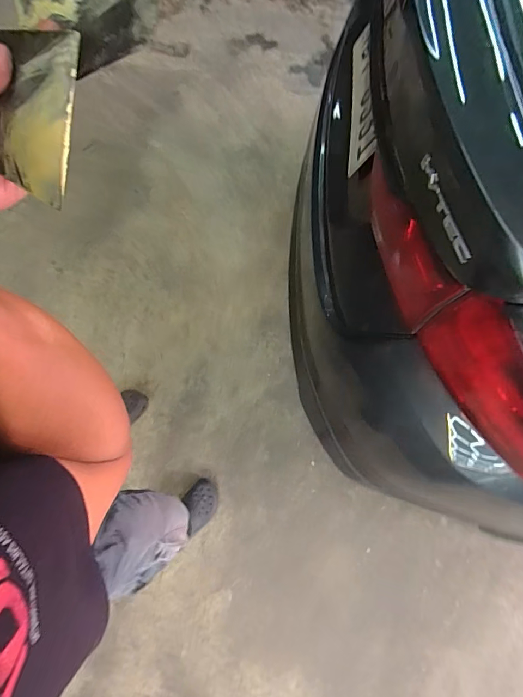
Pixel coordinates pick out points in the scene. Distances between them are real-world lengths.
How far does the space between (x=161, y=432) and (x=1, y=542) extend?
4.061 ft

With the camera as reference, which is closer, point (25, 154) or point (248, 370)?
point (25, 154)

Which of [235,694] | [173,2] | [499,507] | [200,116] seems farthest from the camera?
[173,2]

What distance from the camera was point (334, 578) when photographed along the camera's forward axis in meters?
1.310

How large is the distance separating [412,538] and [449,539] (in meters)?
0.127

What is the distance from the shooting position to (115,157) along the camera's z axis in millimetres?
1614

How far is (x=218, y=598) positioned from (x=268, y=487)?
35.5cm

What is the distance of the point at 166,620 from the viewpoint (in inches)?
48.16

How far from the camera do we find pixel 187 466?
1.343 m

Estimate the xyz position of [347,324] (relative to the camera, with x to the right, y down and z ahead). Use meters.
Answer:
(0.156, -0.047, 0.759)

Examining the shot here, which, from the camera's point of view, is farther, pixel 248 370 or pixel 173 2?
pixel 173 2

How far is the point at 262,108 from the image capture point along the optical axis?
170.7cm

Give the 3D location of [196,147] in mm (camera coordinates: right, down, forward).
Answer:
(-282, -860, 1646)

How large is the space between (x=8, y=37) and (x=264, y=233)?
1360 mm

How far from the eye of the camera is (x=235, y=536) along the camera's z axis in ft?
4.316

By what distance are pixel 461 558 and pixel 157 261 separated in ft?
4.792

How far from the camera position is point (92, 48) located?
27.2cm

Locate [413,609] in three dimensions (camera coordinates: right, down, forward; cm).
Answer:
(45.1, 78.3, 130.8)

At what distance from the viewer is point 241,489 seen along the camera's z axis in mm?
1347

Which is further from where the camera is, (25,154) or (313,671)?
(313,671)

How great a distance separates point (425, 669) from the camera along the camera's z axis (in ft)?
4.143

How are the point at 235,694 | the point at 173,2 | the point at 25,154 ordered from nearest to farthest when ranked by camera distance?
the point at 25,154 → the point at 235,694 → the point at 173,2

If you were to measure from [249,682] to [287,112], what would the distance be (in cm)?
204.2
